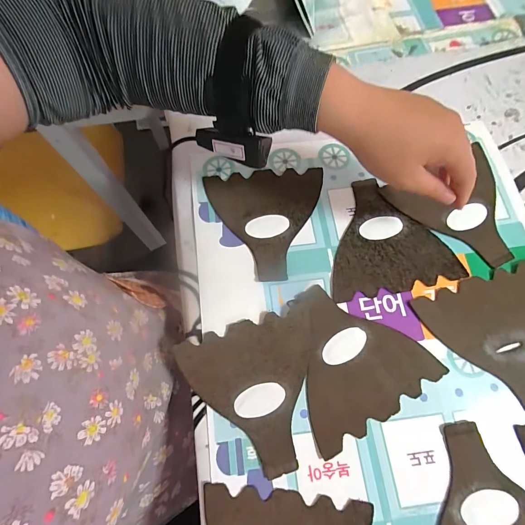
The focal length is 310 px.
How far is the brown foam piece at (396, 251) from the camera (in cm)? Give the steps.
Endpoints: (332, 273), (468, 273)
Physical size ≈ 15.9 cm
Size in the image = 468 − 332 = 136 px
Depth = focal length × physical size ÷ size in the image = 310 × 15.9 ÷ 136 = 36.2 cm
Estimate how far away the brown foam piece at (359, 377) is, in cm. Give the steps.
Endpoints: (320, 455), (446, 366)
Physical size ≈ 15.7 cm
Size in the image = √((446 − 320)² + (455 − 366)²) = 154 px
Depth = focal length × physical size ÷ size in the image = 310 × 15.7 ÷ 154 = 31.6 cm
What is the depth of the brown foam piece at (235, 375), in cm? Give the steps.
Endpoints: (269, 313), (269, 479)
Physical size ≈ 16.2 cm
Size in the image = 479 − 313 = 166 px
Depth = focal length × physical size ÷ size in the image = 310 × 16.2 ÷ 166 = 30.3 cm
